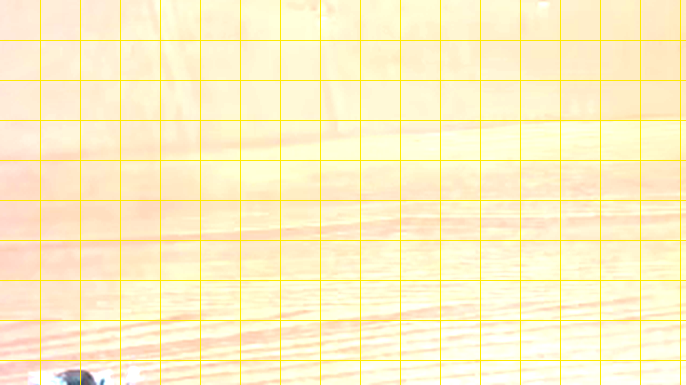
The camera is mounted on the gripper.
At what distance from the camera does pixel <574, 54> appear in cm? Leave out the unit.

57.7

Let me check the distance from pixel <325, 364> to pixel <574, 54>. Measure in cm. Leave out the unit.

35.2

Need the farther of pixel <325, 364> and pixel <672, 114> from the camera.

pixel <672, 114>

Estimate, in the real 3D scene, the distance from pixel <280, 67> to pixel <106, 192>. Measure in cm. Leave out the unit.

18.3

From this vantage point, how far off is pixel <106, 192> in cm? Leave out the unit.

64.5

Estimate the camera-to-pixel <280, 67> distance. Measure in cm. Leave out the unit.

64.7

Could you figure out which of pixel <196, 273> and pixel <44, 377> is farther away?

pixel <196, 273>

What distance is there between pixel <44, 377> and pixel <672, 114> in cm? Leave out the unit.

51.1

